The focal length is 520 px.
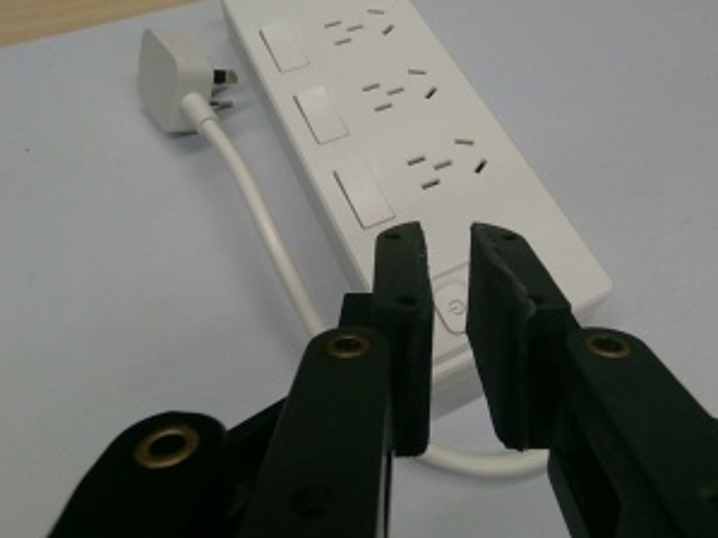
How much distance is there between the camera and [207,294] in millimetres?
216

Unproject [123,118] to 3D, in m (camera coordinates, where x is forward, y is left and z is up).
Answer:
(0.257, 0.110, 0.071)

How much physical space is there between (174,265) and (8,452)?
8.4 cm

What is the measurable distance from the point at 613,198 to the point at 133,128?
22.8 centimetres

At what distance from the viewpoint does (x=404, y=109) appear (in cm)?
22.7

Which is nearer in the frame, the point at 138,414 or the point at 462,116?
the point at 138,414

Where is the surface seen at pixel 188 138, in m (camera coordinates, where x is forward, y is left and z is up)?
(0.251, 0.079, 0.061)

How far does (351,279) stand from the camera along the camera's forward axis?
20.9 centimetres

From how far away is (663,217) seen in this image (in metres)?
0.230

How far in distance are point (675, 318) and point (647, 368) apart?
173 millimetres

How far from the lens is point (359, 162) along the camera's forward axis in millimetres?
214

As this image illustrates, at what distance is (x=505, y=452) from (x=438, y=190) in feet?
0.336

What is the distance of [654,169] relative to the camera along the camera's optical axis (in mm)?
242

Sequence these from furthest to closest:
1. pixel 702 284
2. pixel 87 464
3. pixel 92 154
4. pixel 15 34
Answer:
pixel 15 34, pixel 92 154, pixel 702 284, pixel 87 464

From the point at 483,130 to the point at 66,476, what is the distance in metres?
0.204

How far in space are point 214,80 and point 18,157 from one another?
94 millimetres

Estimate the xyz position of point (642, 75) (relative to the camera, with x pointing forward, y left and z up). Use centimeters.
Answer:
(27.1, -15.6, 10.7)

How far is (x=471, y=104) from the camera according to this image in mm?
228

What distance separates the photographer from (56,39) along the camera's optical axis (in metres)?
0.280

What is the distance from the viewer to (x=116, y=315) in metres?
0.212

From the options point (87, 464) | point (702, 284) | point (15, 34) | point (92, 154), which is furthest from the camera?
point (15, 34)

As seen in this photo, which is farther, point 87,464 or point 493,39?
point 493,39
